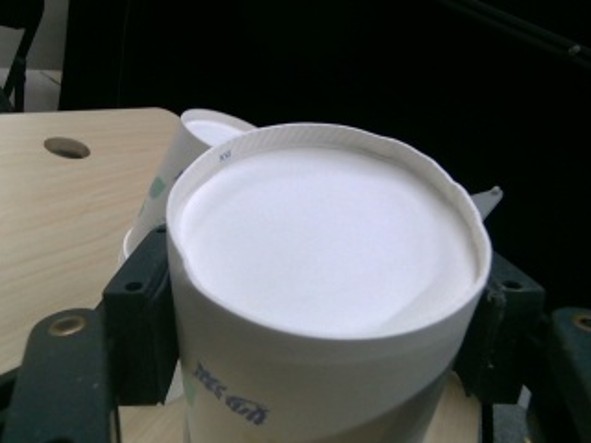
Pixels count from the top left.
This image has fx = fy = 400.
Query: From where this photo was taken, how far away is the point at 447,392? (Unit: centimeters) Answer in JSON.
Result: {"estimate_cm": 40.2}
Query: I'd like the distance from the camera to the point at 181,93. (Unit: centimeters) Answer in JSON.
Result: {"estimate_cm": 133.9}
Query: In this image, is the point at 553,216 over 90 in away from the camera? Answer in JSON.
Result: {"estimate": false}
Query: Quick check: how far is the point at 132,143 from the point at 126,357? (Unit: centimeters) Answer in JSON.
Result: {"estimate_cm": 51.4}
